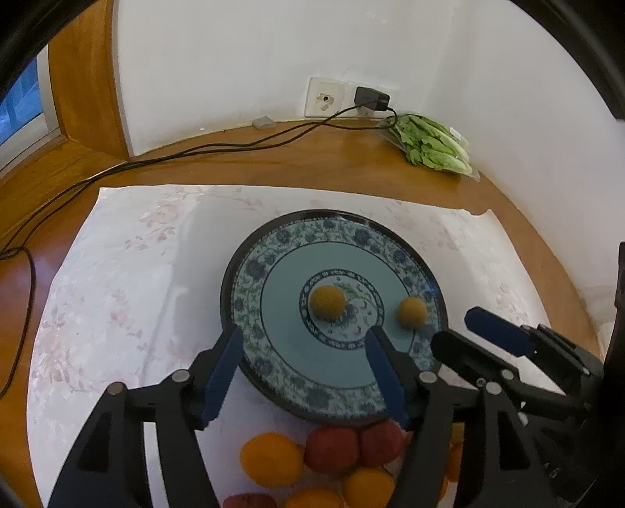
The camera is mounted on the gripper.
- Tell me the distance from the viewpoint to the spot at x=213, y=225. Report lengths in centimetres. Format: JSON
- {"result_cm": 21.5}
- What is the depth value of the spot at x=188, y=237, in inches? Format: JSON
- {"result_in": 7.8}
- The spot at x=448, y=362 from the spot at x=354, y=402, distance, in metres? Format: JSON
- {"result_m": 0.063}
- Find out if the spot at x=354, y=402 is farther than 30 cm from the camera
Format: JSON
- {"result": false}
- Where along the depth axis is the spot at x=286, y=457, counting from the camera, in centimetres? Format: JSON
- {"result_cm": 9.3}
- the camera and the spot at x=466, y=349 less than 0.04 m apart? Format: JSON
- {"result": false}
